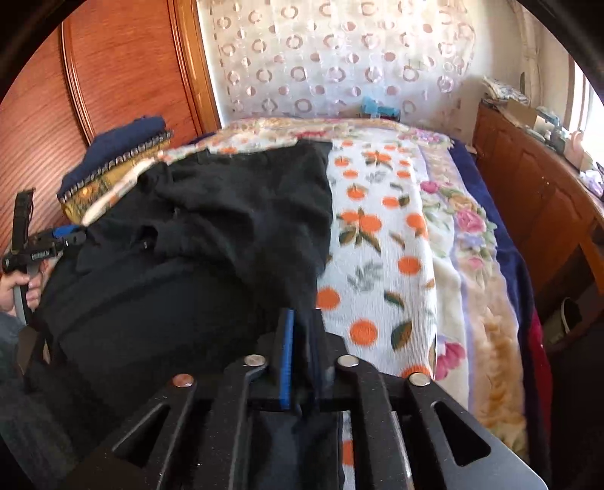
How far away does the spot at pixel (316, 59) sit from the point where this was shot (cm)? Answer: About 142.5 cm
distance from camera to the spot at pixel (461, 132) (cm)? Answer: About 146.9 cm
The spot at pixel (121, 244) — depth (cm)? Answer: About 19.4 cm
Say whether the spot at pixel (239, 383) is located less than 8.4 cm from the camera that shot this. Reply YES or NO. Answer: YES
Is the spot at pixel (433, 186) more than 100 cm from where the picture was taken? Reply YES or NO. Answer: NO
